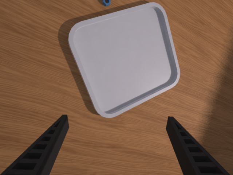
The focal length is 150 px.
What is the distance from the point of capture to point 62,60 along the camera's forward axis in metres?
0.258

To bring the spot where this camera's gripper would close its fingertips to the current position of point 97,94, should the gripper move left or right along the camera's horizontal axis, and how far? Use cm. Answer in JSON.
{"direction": "left", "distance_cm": 3.5}

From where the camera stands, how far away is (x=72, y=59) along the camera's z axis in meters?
0.264

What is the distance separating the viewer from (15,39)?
0.756ft

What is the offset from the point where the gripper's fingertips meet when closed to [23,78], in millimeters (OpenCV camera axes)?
(-146, -40, 120)

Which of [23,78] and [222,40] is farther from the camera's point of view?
[222,40]

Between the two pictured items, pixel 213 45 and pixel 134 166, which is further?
pixel 213 45

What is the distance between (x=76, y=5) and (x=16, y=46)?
4.55 inches

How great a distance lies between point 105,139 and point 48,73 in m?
0.162

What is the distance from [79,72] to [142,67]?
0.125 m

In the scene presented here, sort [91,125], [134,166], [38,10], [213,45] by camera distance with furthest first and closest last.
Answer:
[213,45], [134,166], [91,125], [38,10]

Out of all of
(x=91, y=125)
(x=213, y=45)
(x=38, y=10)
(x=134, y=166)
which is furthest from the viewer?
(x=213, y=45)

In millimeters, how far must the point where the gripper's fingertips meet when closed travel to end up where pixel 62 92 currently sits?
172

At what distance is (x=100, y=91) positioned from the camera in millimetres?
285

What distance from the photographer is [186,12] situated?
341mm

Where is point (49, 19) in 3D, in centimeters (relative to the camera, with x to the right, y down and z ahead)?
(-10.7, -10.7, 24.4)

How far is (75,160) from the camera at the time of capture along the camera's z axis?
28.5cm

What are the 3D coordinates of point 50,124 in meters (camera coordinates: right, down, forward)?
(-0.112, 0.063, 0.262)

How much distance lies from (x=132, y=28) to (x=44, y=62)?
0.559 feet

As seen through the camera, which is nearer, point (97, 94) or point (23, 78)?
point (23, 78)

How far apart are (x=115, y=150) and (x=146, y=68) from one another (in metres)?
0.178

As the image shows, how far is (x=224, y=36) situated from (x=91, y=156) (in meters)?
0.428

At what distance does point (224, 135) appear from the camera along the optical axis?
0.436 meters

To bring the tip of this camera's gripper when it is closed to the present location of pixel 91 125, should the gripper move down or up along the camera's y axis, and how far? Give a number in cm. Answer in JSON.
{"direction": "down", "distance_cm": 4.5}

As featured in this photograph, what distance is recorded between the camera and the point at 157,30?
1.037 ft

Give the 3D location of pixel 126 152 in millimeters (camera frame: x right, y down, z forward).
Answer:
(22, 136, 324)

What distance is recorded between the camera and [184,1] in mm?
337
